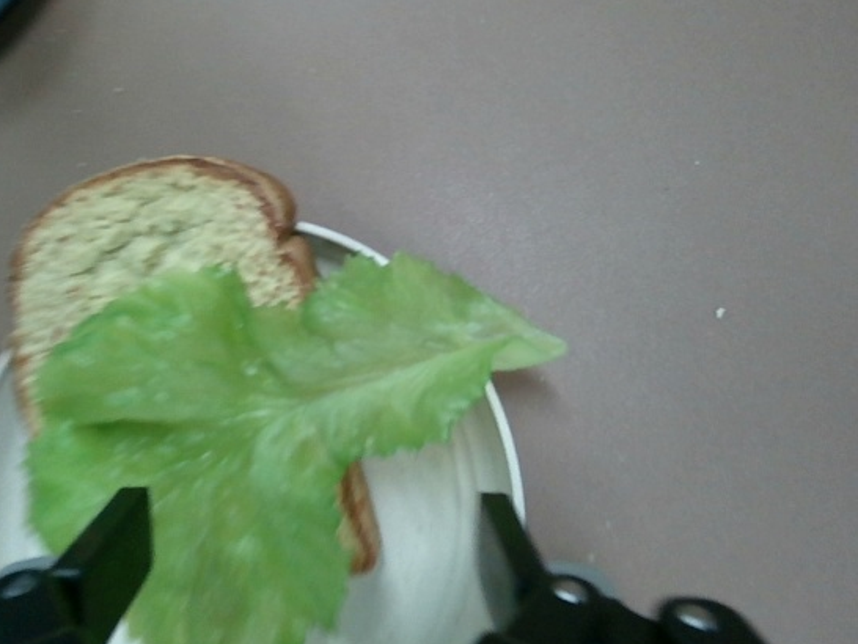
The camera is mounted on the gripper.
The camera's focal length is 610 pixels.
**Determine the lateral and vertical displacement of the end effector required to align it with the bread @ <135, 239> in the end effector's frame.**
Shift 6.2 centimeters left and 7.1 centimeters up.

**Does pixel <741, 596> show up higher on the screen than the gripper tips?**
No.

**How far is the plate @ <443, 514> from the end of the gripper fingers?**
5.0 centimeters in a straight line.

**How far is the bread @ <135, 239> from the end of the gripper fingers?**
10.5 centimeters in a straight line.

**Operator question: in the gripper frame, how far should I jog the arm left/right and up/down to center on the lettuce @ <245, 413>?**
Move 2.1 centimeters left and 2.3 centimeters up.

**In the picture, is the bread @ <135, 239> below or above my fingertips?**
In the picture, the bread @ <135, 239> is above the fingertips.

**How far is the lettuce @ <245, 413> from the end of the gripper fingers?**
3.4 centimeters in a straight line.

